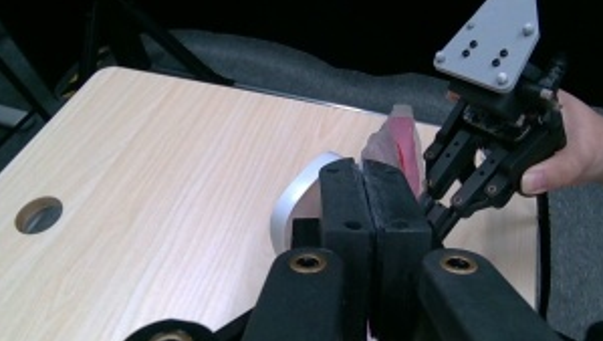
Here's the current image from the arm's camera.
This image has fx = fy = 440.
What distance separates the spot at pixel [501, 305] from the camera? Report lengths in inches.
2.4

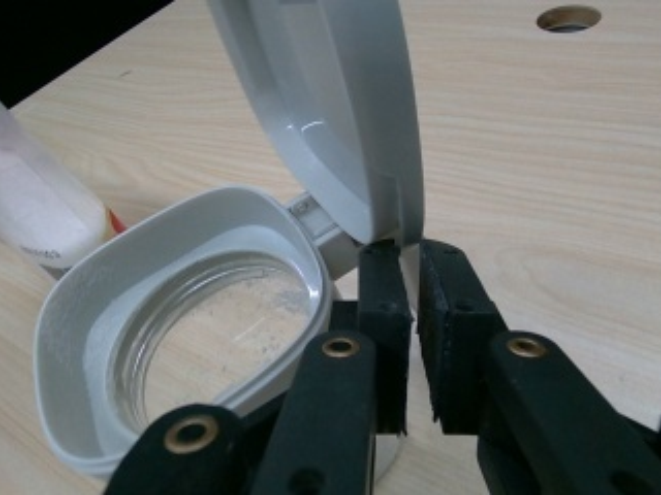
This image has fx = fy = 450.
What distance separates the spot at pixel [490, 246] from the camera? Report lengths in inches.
9.0

